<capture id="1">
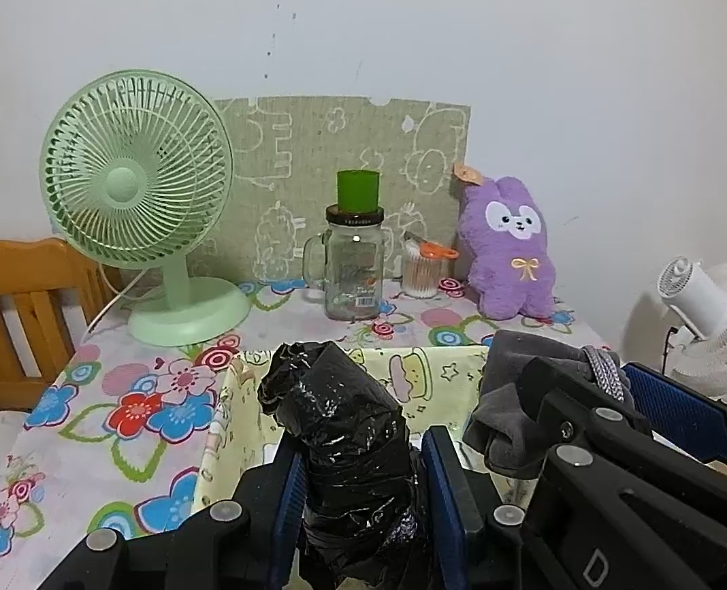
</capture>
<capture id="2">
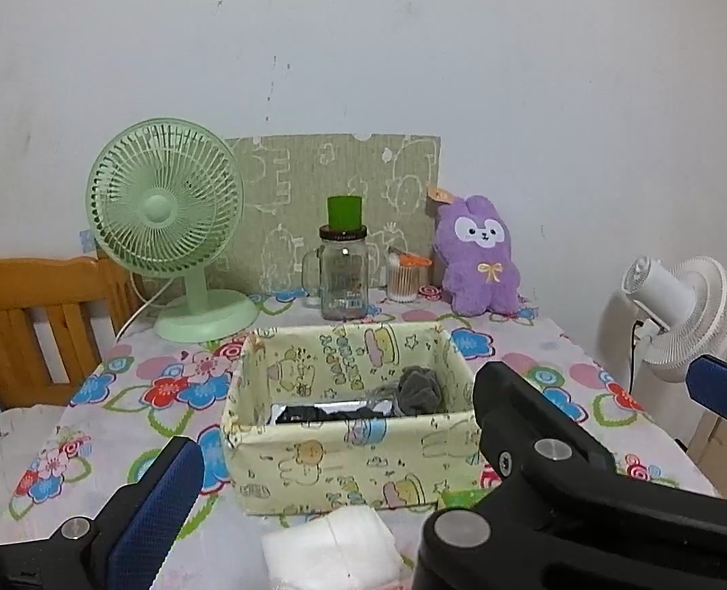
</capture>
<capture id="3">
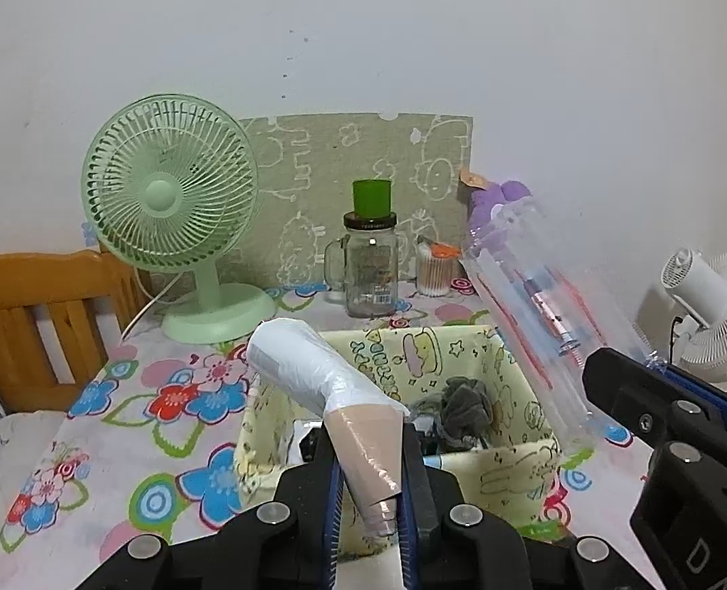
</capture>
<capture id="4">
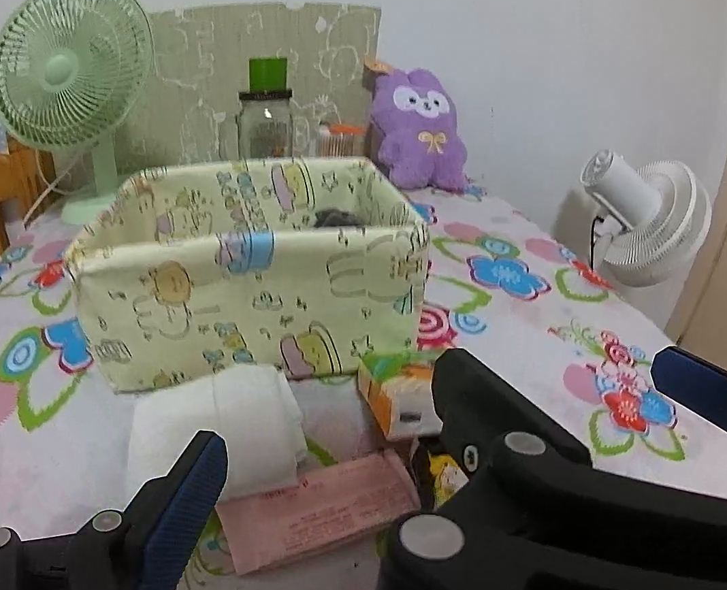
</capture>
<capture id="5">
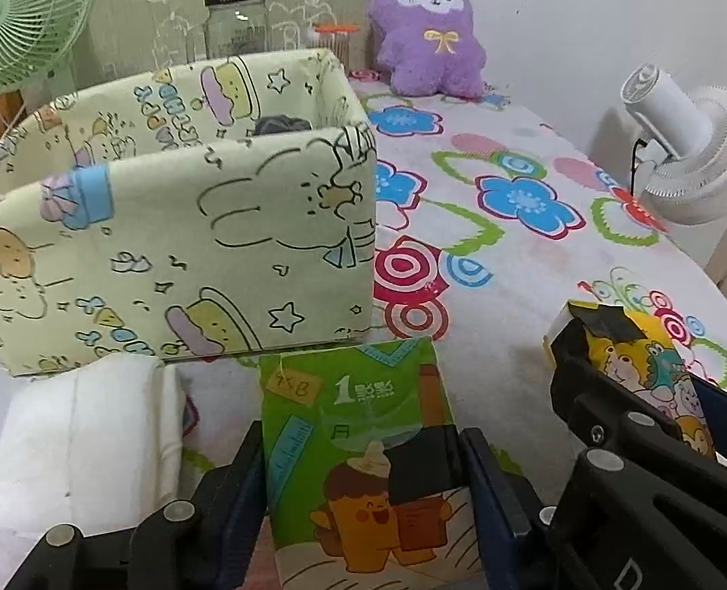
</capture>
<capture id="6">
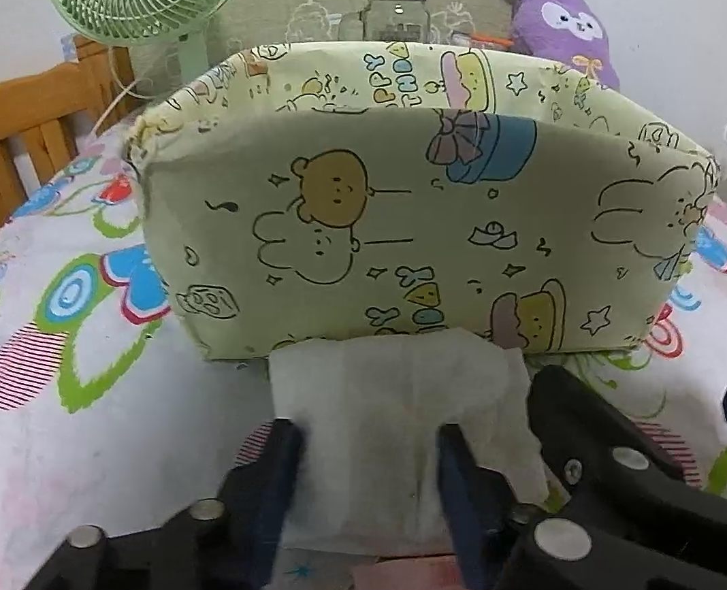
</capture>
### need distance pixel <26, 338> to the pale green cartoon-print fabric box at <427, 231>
I'd say 21.2 cm.

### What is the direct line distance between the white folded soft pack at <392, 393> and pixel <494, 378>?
Close to 3.1 cm.

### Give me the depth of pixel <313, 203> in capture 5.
Depth: 12.7 cm.

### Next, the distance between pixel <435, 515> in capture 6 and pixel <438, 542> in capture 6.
My estimate is 0.9 cm.

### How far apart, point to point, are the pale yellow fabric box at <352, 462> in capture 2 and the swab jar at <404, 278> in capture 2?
About 44.9 cm, straight-line.

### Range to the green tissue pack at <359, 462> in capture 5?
It's roughly 9.5 cm from the lens.

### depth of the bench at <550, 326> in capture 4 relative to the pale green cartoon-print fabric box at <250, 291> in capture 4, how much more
Something like 11.0 cm.

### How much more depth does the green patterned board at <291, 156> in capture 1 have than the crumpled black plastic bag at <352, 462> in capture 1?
Approximately 48.7 cm.

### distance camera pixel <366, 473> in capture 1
Pixel <366, 473> in capture 1 sits about 9.3 cm away.

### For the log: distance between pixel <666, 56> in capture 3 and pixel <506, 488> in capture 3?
Best guess: 88.3 cm.

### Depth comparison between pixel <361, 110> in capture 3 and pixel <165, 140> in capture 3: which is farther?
I'd go with pixel <361, 110> in capture 3.

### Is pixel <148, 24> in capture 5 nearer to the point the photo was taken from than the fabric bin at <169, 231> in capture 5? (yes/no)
No

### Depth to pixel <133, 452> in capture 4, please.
Close to 16.9 cm.

